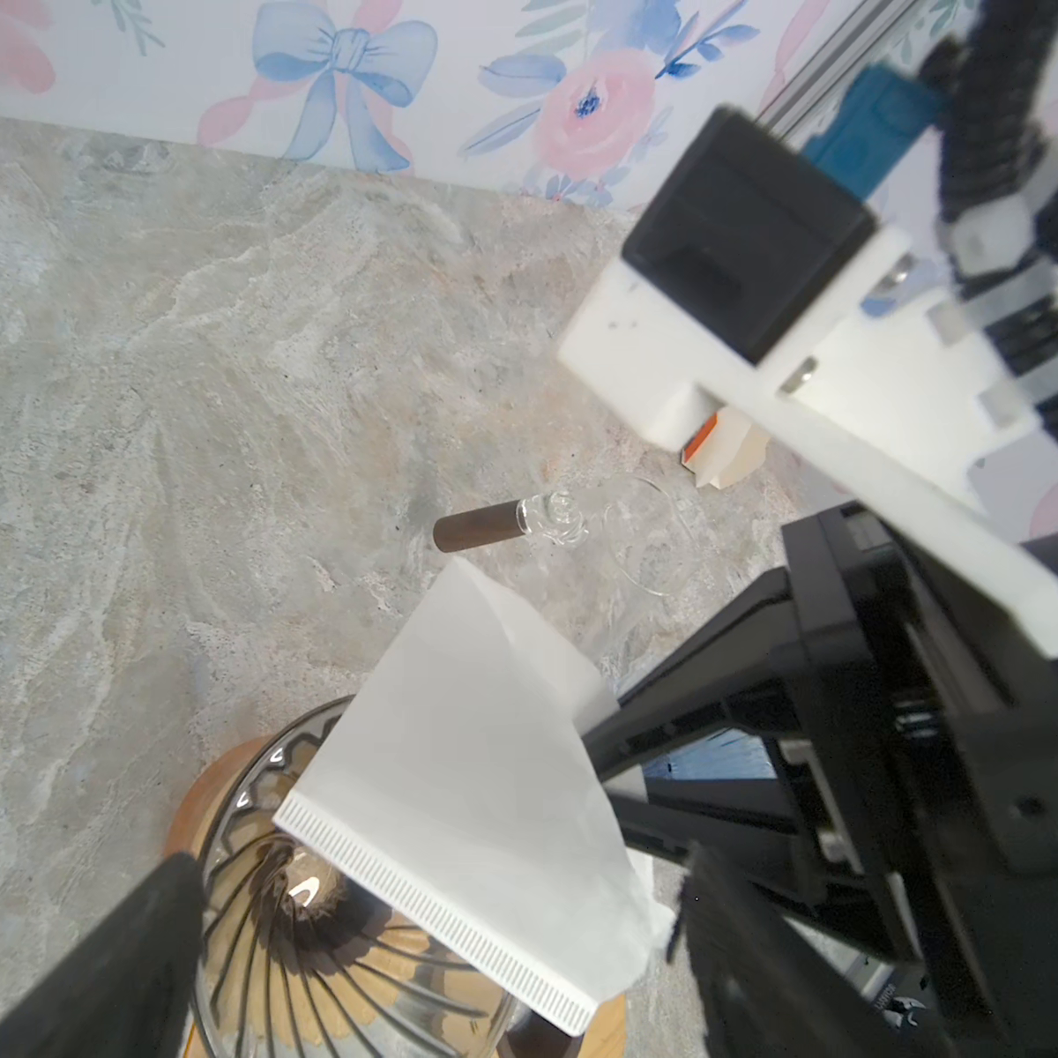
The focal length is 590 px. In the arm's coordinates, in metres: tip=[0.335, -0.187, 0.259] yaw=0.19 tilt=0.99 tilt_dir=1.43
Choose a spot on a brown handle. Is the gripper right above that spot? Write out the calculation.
Brown handle: pixel (479, 526)
Where the gripper would land: (264, 864)
Offset right in the picture ≈ 0.117 m
Offset up in the picture ≈ 0.168 m
Picture right, in the arm's axes = (cos(yaw), sin(yaw)) = (cos(0.19), sin(0.19)) = (0.982, 0.189)
Picture up, in the arm's axes = (-sin(yaw), cos(yaw)) = (-0.189, 0.982)
Move = offset right × picture right + offset up × picture up = 0.117 × (0.982, 0.189) + 0.168 × (-0.189, 0.982) = (0.083, 0.187) m
Target = tip + move = (0.335, -0.187) + (0.083, 0.187) = (0.418, 0.000) m
Length of the move = √(0.083² + 0.187²) = 0.205 m
Lined up (within 0.02 m)? 0.205 ≥ 0.02, so no
